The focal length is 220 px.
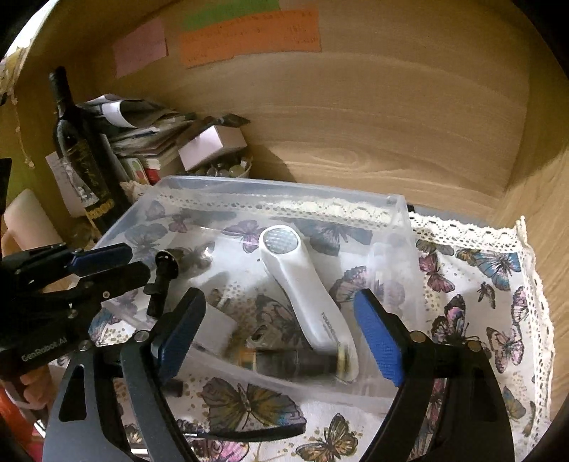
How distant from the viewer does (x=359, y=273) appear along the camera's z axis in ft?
0.671

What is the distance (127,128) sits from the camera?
9.76 inches

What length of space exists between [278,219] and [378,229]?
11.3 centimetres

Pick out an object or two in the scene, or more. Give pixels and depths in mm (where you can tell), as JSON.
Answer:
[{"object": "white block", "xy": [217, 331], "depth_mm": 146}, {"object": "clear plastic box", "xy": [398, 227]}, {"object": "butterfly-print cloth", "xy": [480, 284]}, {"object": "dark wine bottle", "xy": [78, 152]}, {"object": "pale candle", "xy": [28, 220]}]

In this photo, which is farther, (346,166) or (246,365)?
(346,166)

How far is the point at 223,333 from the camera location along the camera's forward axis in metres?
0.148

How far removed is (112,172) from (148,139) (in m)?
0.088

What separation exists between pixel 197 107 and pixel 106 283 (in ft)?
0.990

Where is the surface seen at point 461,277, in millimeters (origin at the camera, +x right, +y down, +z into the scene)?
(202, 46, 178)

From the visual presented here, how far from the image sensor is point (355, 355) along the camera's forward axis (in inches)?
5.31

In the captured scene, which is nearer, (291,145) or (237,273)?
(237,273)

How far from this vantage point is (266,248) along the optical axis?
0.611ft

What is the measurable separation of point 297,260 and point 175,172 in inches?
8.97

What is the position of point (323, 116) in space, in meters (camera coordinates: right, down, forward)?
(0.059, -0.159, 0.257)

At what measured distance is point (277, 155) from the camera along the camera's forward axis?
31.7 cm

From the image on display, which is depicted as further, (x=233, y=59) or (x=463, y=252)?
(x=233, y=59)

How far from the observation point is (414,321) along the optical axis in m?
0.094

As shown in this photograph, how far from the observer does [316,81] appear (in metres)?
0.225
